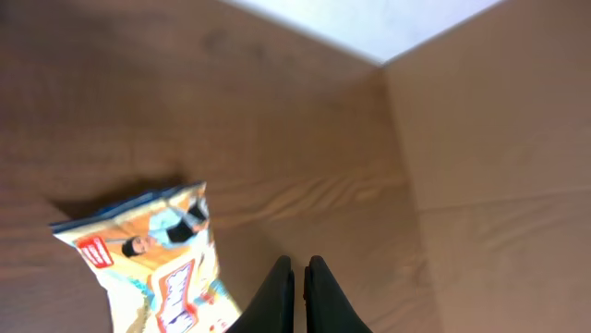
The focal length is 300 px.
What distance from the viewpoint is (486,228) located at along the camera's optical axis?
0.67m

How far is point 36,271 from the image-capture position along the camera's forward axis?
0.24m

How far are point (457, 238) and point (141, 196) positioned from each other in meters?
0.68

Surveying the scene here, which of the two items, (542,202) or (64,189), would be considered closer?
(64,189)

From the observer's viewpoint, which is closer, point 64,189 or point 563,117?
point 64,189

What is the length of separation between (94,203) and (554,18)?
832 mm

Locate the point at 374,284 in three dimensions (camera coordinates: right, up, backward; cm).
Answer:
(14.7, -22.6, -57.7)

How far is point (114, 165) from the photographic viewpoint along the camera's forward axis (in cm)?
29.9

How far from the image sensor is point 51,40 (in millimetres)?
282

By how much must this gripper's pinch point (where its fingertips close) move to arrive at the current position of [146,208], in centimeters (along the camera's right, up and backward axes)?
(-13.9, -0.4, -17.9)

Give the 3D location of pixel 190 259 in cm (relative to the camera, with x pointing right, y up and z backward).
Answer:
(-10.2, -8.7, -28.3)

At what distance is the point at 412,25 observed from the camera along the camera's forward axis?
647 millimetres

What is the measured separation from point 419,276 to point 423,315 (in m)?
0.09

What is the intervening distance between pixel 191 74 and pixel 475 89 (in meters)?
0.62

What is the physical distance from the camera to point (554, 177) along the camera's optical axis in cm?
59.0

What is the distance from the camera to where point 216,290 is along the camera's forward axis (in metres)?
0.33

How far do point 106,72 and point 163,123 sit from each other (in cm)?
7.5

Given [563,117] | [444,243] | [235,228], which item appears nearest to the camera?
[235,228]

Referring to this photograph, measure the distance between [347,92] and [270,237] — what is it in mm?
378

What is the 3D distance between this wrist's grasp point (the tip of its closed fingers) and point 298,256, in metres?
0.37

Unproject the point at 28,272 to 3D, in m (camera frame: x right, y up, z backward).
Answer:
(-0.218, -0.085, -0.239)

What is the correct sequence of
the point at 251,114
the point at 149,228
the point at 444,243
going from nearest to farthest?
the point at 149,228 → the point at 251,114 → the point at 444,243

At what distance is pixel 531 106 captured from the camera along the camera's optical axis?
613 mm

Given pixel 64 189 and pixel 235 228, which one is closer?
pixel 64 189

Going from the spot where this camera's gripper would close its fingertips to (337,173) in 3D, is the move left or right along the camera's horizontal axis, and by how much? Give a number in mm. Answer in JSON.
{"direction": "right", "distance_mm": 74}

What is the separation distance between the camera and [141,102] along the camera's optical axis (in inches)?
13.02

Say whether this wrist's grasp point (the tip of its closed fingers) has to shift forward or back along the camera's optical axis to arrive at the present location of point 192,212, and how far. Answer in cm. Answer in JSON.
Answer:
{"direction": "forward", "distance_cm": 20.1}
